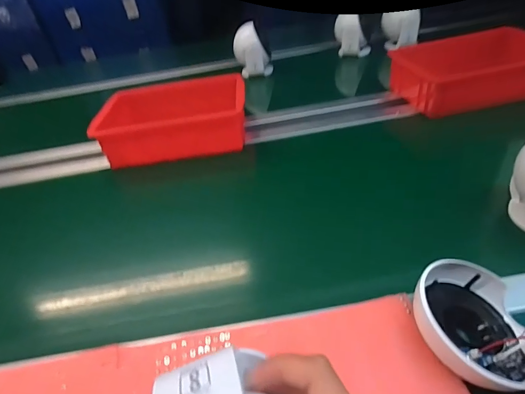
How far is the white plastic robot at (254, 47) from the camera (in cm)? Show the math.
Edge pixels: (246, 22), (266, 76)
True size ~ 16.9 cm
Apparent size = sqrt((266 - 246)**2 + (76 - 22)**2) = 58 px
Focal length ~ 340 px
Depth = focal length * true size / apparent size = 340 * 16.9 / 58 = 99.1 cm
